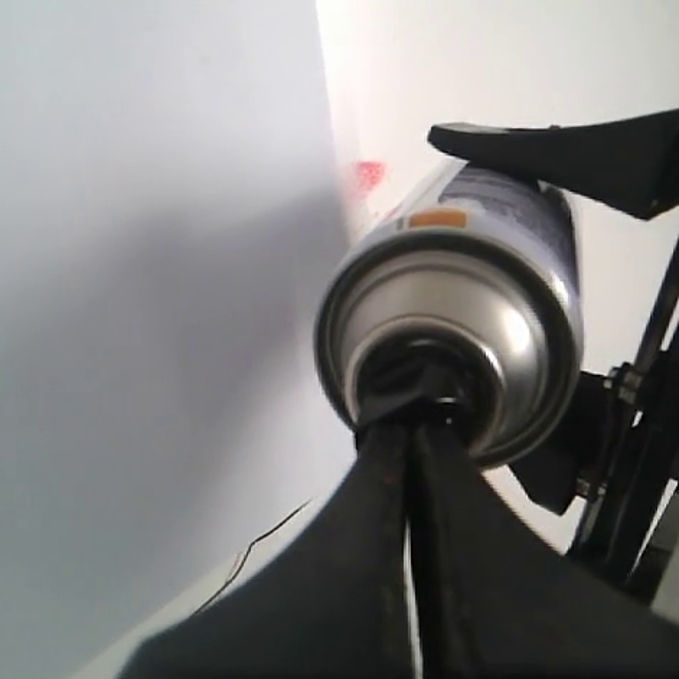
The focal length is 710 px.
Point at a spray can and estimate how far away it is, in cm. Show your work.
Pixel: (467, 273)
Edges: (337, 270), (582, 346)
Size in the image = √((582 - 337)² + (346 - 270)²) = 257 px
Actual size ≈ 5.4 cm
Distance = focal length · actual size / size in the image = 710 · 5.4 / 257 = 14.9 cm
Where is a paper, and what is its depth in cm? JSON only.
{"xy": [146, 241], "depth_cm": 20.3}
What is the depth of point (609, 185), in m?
0.19
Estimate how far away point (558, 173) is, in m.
0.19
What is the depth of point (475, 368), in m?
0.14
